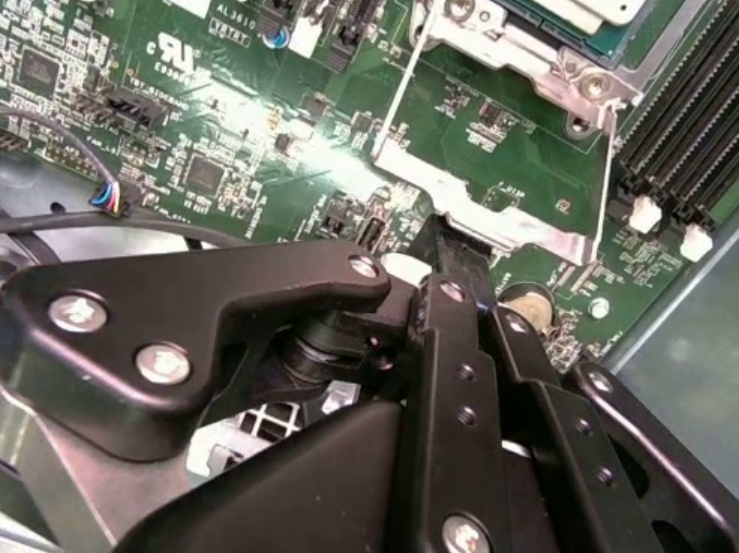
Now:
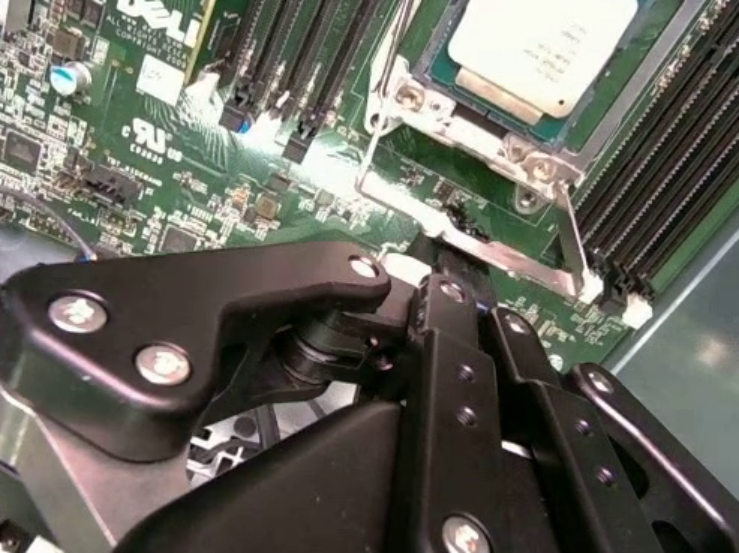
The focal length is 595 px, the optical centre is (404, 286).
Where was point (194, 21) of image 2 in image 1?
out of view
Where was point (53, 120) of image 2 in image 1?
[72, 36]
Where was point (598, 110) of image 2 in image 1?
[660, 20]
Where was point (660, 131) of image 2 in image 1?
[725, 43]
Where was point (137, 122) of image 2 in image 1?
[163, 37]
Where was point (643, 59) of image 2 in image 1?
out of view
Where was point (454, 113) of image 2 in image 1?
[507, 22]
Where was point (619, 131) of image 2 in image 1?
[681, 44]
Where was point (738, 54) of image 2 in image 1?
out of view
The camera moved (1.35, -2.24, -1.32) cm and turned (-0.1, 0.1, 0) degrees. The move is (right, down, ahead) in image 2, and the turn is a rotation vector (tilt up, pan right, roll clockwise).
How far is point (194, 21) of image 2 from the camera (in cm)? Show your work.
In image 1: out of view, so can't triangulate
Depth ≈ 17.6 cm
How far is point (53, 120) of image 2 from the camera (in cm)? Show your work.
In image 1: (72, 36)
Lens distortion: small
With the camera's turn undone = (72, 36) rotated by (0.1, -0.1, 0) degrees = (70, 35)
Shift in y = 35 − 120 = -85 px
Pixels from centre = 35 − 286 = -251 px
Depth = (focal length × move down − pixels from centre × move ahead) / shift = (595 × (-2.24) − (-251) × (-1.32)) / (-85) = (-1332.8 − 331.32) / (-85) = -1664.12 / (-85) = 19.6 cm
